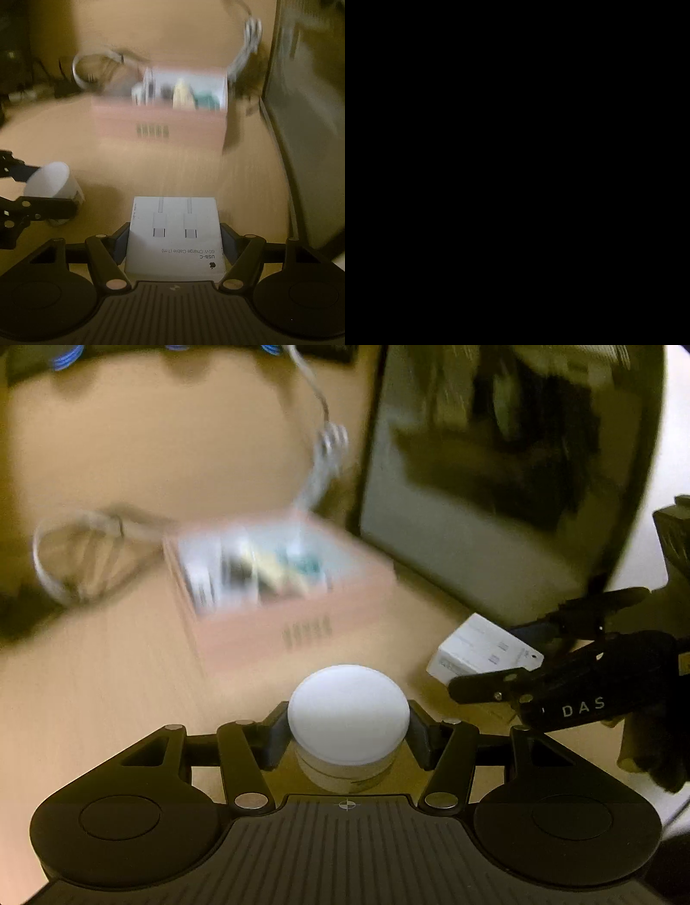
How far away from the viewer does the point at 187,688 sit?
0.789 feet

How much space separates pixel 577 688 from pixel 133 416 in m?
0.50

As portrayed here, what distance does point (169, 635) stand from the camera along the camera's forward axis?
11.36 inches

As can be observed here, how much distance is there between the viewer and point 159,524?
0.36 metres

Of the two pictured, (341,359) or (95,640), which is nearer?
(95,640)

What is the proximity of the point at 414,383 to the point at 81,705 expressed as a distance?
1.677 ft

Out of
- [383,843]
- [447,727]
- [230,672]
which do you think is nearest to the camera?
[383,843]

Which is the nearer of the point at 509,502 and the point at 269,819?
the point at 269,819

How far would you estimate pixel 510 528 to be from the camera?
0.29m

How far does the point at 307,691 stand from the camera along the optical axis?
0.13m

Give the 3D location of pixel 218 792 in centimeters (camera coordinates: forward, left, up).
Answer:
(16.5, 7.7, -9.8)

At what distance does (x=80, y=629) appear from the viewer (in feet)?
0.88

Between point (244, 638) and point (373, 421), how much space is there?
34.7 cm

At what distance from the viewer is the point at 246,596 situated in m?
0.34

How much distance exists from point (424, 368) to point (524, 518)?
23.0 cm

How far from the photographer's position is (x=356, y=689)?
127mm

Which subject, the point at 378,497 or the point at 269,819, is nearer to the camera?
the point at 269,819

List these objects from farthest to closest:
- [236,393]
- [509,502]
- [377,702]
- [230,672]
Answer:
[236,393]
[509,502]
[230,672]
[377,702]

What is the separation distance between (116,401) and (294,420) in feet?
0.85

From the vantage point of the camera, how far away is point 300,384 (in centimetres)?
36.4

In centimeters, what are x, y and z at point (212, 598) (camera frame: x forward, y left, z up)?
(34.6, 15.4, 3.4)

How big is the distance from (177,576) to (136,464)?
201 mm

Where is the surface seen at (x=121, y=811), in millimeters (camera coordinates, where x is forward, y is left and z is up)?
(48, 48, -39)
